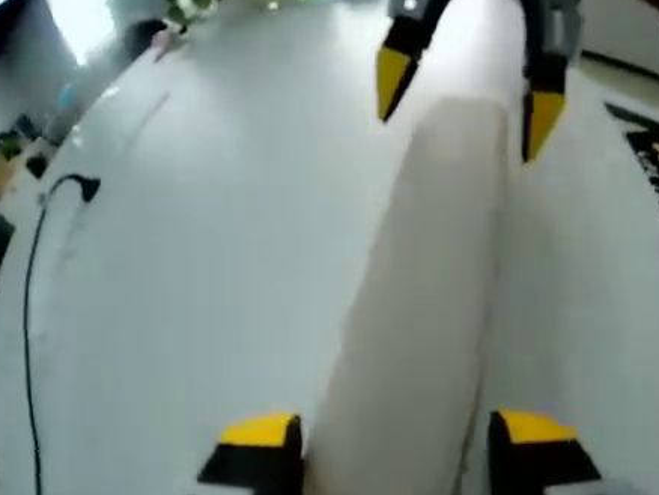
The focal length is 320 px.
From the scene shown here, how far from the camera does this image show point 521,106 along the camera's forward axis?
213mm

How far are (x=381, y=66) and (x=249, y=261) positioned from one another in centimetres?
14.1

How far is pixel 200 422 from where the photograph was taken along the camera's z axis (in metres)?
0.149

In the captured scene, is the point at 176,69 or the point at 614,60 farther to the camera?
the point at 614,60

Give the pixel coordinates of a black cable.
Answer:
[29,312]

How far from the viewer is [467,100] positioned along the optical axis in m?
0.176

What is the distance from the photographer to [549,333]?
0.404 feet

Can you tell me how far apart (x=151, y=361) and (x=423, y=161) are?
0.208 meters

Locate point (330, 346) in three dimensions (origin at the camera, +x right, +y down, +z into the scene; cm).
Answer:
(-0.1, 4.9, 15.2)

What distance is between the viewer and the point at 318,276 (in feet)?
0.574

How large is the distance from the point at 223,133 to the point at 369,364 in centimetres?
27.3

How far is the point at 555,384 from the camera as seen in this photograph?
109 millimetres

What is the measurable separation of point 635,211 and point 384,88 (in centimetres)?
18.9

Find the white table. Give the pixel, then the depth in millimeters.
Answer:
[209, 252], 209 millimeters

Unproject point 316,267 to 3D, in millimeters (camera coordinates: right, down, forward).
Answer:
(-7, 11, 178)

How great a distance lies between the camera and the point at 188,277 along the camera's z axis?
0.203 meters

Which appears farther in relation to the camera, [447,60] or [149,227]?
[447,60]

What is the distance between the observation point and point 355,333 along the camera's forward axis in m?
0.108

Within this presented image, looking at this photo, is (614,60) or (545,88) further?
(614,60)
